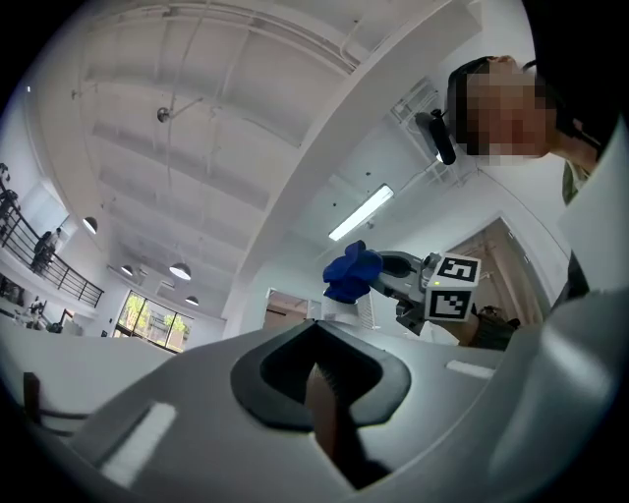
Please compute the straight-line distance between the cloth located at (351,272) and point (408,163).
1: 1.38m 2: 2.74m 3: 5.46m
2

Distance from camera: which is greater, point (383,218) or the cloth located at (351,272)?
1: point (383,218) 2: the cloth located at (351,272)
1

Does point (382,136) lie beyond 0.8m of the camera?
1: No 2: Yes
2

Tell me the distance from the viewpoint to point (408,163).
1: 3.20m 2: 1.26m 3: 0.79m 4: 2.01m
4

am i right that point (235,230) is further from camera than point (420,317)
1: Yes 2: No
1

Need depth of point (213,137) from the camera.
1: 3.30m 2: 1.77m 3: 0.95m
2

